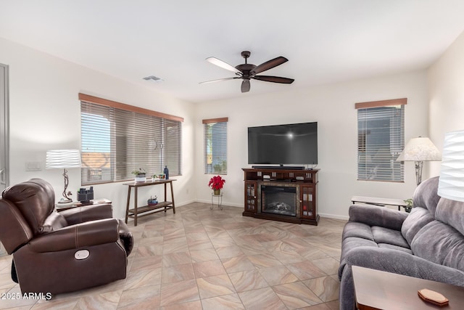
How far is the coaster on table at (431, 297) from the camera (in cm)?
93.7
